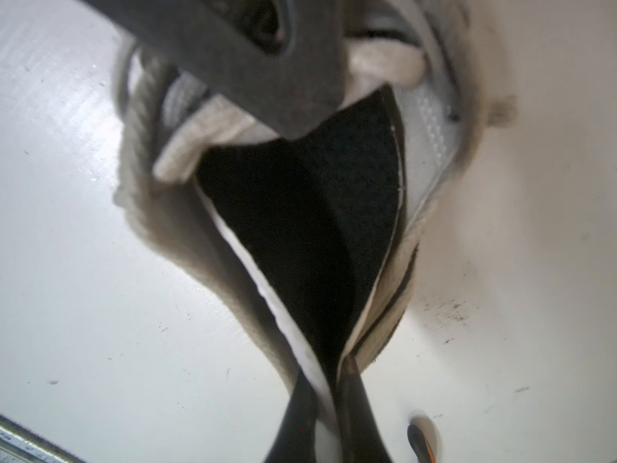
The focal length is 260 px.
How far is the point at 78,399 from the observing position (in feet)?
0.67

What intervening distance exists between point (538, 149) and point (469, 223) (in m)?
0.06

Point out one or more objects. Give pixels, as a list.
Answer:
- insole (298,224)

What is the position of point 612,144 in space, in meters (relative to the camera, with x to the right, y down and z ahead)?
(0.206, -0.055, 0.164)

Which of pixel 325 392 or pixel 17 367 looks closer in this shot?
pixel 325 392

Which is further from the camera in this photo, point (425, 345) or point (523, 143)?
point (425, 345)

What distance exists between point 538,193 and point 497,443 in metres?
0.23

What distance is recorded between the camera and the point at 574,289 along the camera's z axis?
0.20m

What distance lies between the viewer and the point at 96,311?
0.18 m

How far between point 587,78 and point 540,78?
33 mm

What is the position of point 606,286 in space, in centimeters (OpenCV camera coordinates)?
(24.5, 4.2, 20.0)

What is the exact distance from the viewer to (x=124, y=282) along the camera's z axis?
0.17 meters

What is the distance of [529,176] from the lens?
16.6 cm

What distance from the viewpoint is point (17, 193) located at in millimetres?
153

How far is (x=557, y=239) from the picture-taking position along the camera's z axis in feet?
0.60

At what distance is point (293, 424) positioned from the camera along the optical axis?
6.7 centimetres

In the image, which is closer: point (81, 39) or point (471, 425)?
point (81, 39)

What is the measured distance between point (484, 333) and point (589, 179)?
12.7cm
